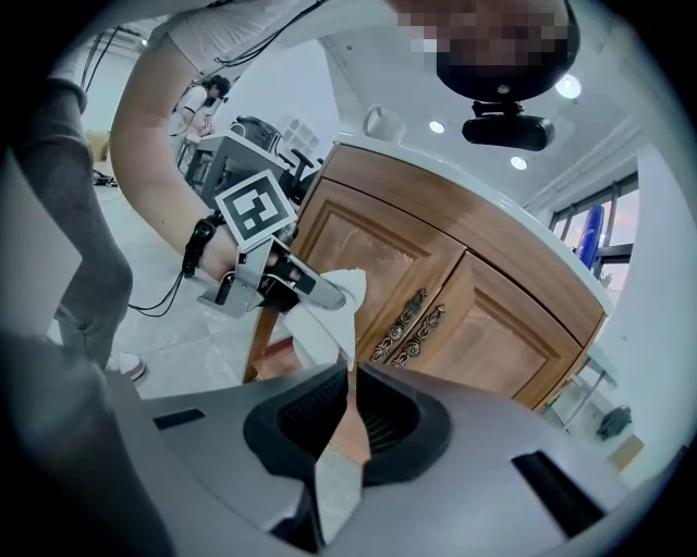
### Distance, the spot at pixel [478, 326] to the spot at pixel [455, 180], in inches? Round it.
Around 9 inches, point to point.

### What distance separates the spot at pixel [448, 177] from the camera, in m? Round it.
The spot at pixel [448, 177] sits about 0.21 meters away.

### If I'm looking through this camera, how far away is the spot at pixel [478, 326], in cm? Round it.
Around 20 centimeters.

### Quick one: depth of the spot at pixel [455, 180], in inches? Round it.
I'd say 8 inches.

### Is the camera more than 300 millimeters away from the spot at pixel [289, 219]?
no

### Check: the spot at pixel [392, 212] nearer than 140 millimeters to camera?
no

